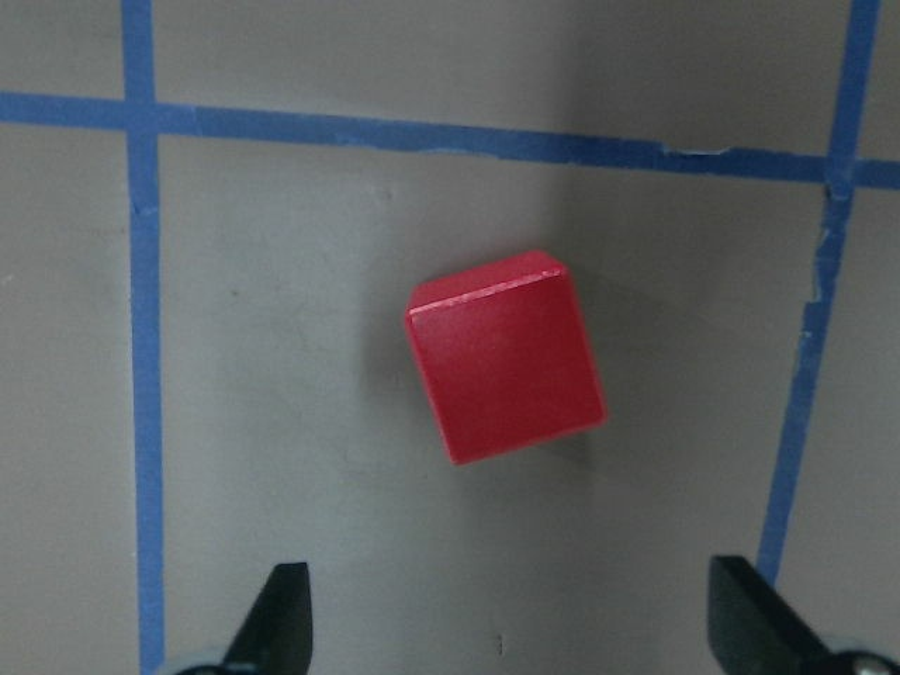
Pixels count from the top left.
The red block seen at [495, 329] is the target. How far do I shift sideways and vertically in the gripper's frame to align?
Left: 1 millimetre, up: 58 millimetres.
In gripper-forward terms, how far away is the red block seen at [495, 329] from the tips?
21 millimetres.
